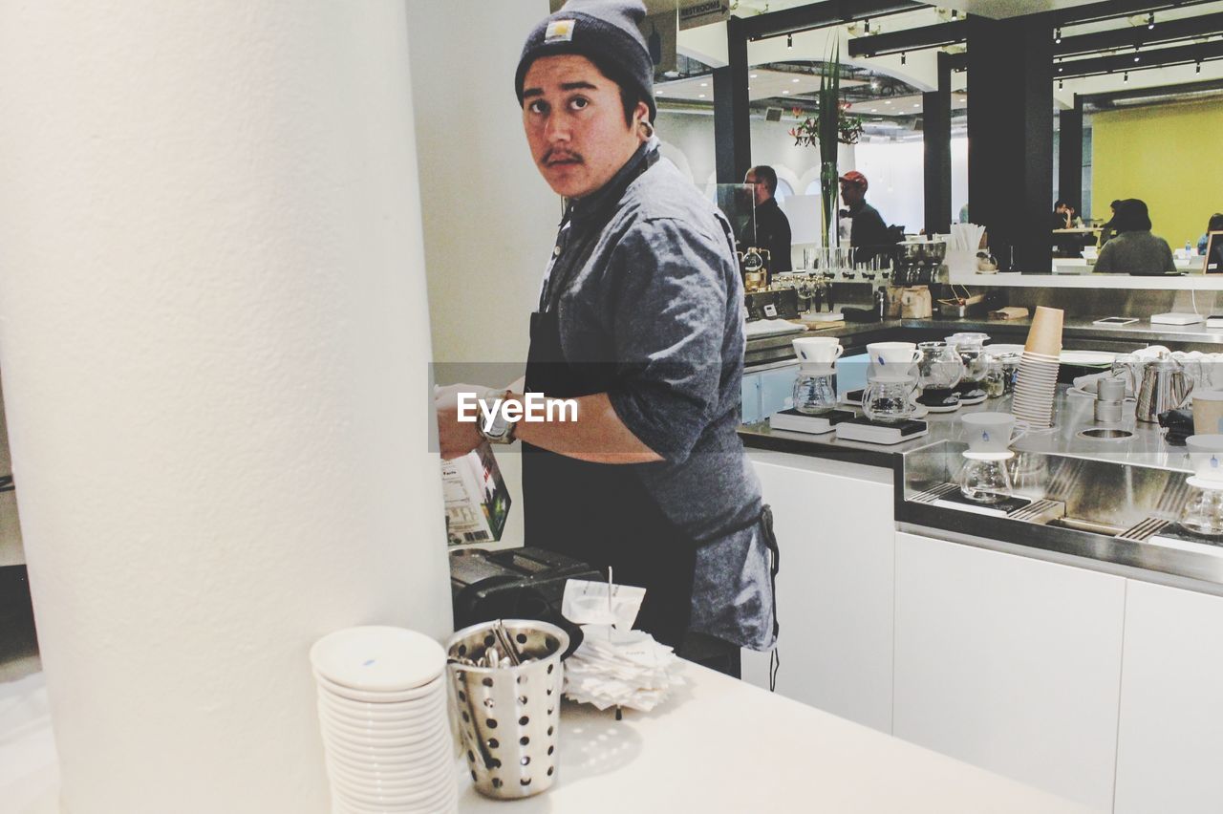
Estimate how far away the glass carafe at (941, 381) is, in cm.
326.4
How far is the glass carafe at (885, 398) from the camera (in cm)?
285.9
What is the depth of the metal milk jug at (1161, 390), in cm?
292.2
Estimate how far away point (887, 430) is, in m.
2.68
